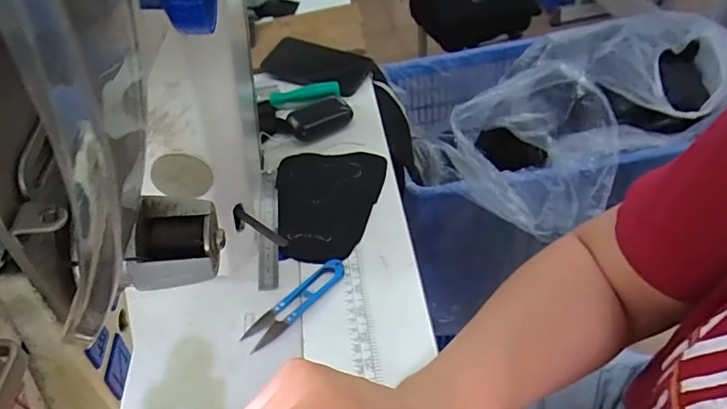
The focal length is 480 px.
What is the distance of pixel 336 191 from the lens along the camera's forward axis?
546mm

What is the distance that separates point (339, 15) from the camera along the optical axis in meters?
0.861

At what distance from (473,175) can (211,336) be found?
20.34 inches

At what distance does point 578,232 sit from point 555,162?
0.461 metres

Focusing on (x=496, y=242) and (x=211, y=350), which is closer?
(x=211, y=350)

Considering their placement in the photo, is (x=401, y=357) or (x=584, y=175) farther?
(x=584, y=175)

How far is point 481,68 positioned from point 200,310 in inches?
40.12

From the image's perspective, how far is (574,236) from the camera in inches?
15.12

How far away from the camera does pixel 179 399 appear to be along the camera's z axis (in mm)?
381

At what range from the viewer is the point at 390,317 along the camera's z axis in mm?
438

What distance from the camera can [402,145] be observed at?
2.060 feet

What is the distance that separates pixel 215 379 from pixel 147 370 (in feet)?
0.195

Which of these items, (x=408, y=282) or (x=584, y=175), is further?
(x=584, y=175)

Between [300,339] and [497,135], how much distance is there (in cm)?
66.4

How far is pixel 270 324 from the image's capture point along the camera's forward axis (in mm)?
432

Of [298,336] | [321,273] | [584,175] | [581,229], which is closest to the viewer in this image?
[581,229]

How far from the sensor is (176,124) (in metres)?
0.331

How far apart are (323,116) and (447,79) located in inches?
26.98

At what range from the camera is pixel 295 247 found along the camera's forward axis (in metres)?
0.494

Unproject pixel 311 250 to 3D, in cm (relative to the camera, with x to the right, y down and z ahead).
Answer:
(-5.4, 4.7, 49.2)

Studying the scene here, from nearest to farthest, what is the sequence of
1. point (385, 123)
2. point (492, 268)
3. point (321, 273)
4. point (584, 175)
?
point (321, 273) < point (385, 123) < point (584, 175) < point (492, 268)

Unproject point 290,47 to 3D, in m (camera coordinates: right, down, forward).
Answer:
(-0.119, -0.255, 0.770)

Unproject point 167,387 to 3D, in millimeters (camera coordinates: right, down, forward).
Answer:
(-162, 152, 388)
